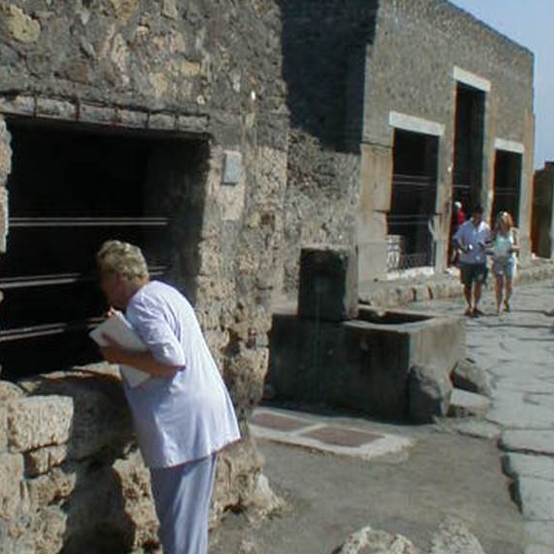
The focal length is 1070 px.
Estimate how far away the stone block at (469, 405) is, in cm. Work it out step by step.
Endpoints: (449, 402), (490, 402)
Real size ≈ 31.2 cm
Apparent size = 490 - 449 = 41 px
Distance from the camera = focal length × real size / apparent size = 1070 × 31.2 / 41 = 814.2 cm
